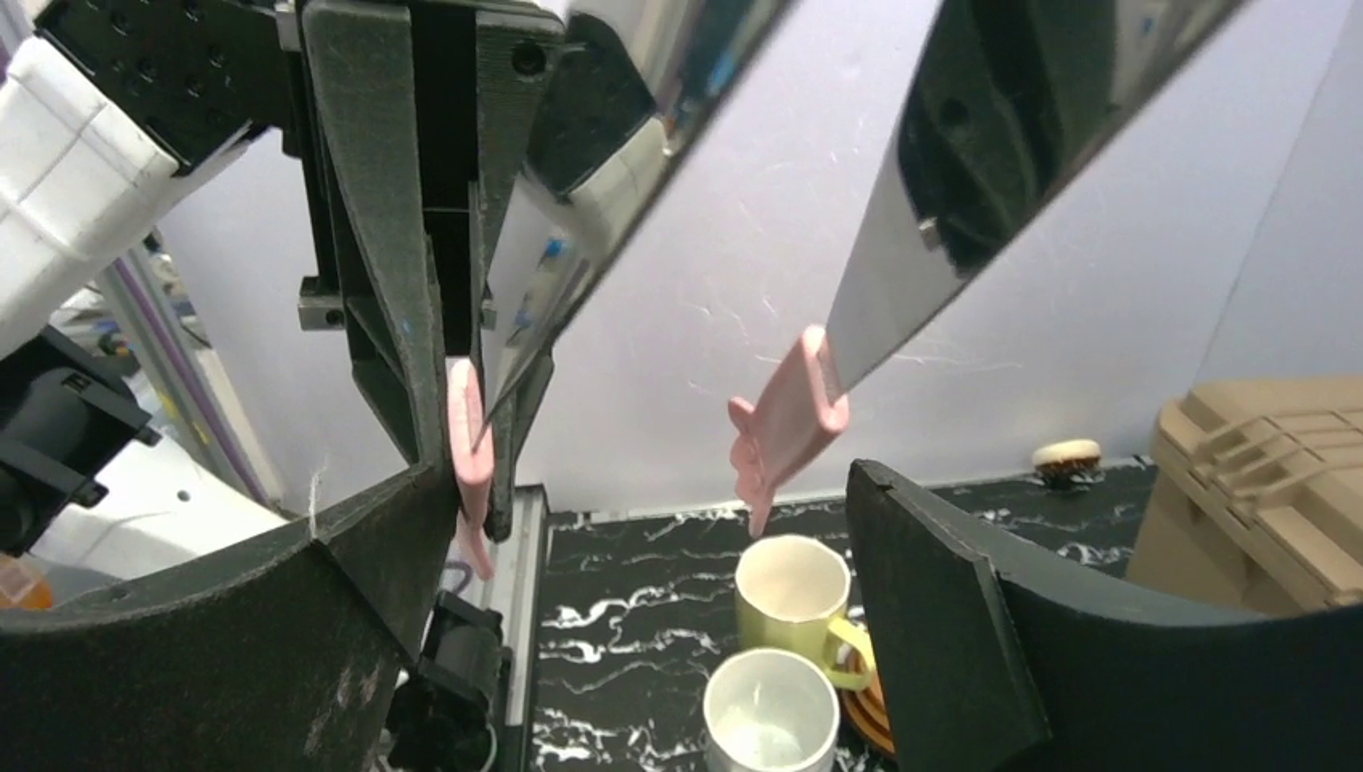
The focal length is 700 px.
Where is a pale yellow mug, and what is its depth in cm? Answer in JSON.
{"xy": [793, 578], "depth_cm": 51.9}
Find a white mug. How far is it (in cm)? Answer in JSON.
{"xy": [773, 714], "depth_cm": 48.5}
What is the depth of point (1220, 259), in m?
0.697
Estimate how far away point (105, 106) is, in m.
0.227
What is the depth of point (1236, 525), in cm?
45.7
